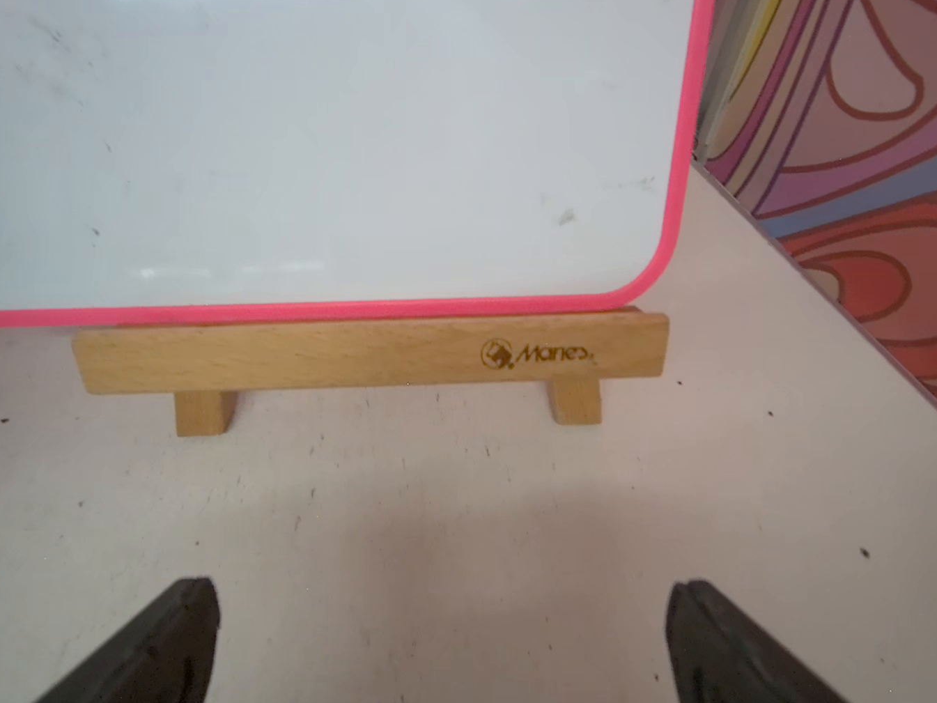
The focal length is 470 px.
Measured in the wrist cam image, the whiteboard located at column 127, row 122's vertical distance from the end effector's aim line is 3.1 in up.
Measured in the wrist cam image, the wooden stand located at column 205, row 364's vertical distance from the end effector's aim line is 0.3 in up.
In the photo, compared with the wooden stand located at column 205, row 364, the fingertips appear lower.
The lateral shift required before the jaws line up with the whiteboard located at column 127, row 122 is 4.2 in left.
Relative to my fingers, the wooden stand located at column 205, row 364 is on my left.
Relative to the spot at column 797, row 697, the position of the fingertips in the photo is higher.
